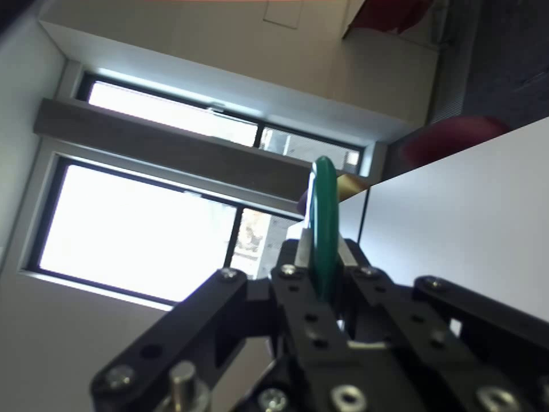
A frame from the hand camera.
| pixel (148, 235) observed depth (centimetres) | 355.3 |
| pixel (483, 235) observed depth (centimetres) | 86.4 |
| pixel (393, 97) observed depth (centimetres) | 320.4 |
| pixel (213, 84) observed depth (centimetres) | 333.2 |
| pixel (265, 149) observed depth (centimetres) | 394.0 |
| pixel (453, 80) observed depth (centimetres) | 287.9 |
